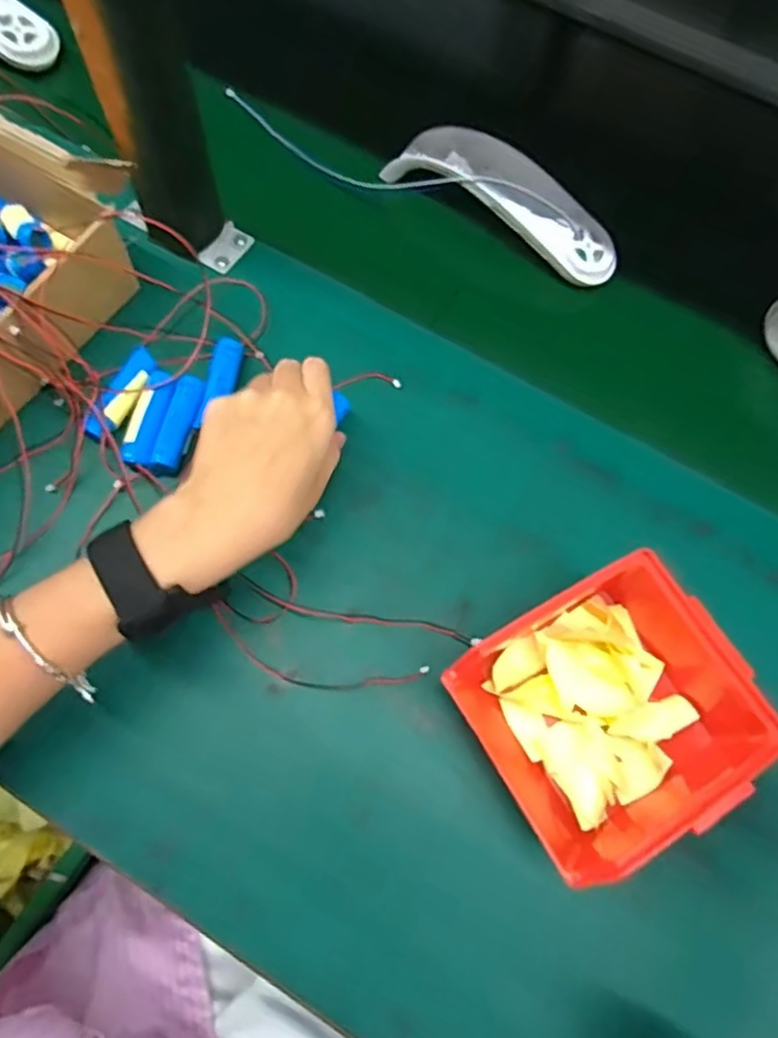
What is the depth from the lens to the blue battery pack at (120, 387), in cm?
42.8
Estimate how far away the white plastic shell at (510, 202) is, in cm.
51.0
